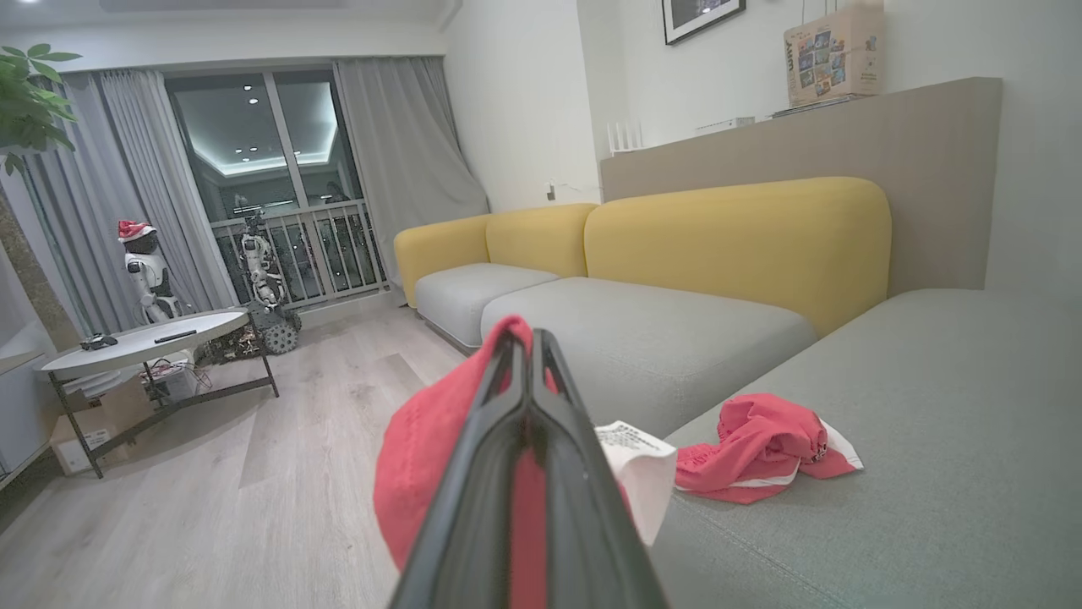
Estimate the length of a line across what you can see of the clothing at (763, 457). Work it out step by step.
True size ~ 12.7 cm
Edge pixels: (745, 395), (775, 494)
Size in pixels = sqrt((775 - 745)**2 + (494 - 395)**2) = 103 px
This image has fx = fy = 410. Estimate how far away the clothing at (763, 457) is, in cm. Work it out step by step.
Depth = focal length * true size / size in pixels = 410 * 12.7 / 103 = 50.6 cm
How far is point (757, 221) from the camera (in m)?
1.238
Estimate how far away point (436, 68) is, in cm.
375.5
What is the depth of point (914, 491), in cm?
45.8
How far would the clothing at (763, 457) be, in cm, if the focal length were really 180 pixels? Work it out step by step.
Depth = focal length * true size / size in pixels = 180 * 12.7 / 103 = 22.2 cm
